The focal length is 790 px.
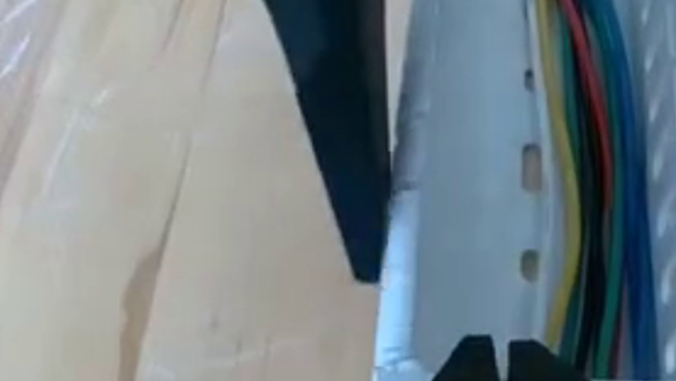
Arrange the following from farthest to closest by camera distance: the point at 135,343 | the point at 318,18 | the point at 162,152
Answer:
the point at 162,152 → the point at 135,343 → the point at 318,18

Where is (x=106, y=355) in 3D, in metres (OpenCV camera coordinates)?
(-0.045, 0.033, 0.160)

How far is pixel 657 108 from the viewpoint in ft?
0.41

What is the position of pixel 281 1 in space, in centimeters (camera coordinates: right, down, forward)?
(-0.7, -2.5, 11.0)

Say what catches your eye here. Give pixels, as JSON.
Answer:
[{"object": "cables", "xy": [579, 137]}]

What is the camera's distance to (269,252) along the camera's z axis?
0.17m

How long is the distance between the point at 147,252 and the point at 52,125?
4.3 cm

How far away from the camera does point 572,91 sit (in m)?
0.14

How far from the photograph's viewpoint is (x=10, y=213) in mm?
181

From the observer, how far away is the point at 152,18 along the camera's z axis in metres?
0.20

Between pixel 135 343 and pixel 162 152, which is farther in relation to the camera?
pixel 162 152

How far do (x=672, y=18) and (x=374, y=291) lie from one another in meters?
0.07

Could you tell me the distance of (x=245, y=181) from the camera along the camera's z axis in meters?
0.18

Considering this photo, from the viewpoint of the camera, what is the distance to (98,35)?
20.3cm

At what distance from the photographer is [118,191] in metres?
0.18

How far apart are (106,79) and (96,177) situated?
1.05 inches

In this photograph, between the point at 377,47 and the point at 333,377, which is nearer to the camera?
the point at 377,47

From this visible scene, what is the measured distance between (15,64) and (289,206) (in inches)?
3.16
